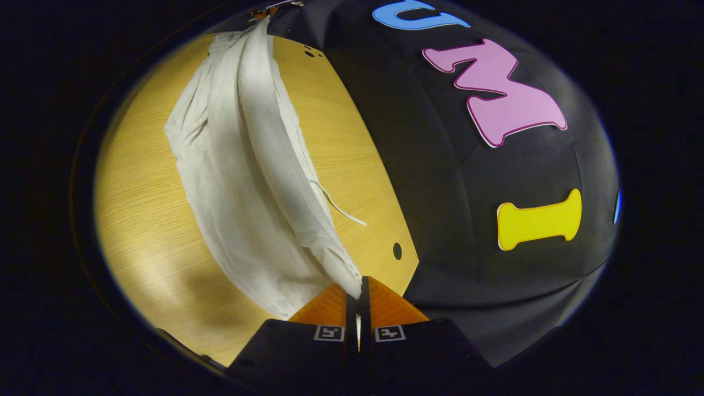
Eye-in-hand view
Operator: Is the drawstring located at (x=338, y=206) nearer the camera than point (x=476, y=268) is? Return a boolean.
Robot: True
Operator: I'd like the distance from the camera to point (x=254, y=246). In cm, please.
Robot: 16.7 cm
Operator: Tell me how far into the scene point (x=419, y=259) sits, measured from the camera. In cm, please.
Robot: 60.7 cm
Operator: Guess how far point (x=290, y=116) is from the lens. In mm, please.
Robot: 300 mm
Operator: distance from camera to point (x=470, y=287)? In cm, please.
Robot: 46.1 cm
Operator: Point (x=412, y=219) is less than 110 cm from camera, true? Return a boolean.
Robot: True
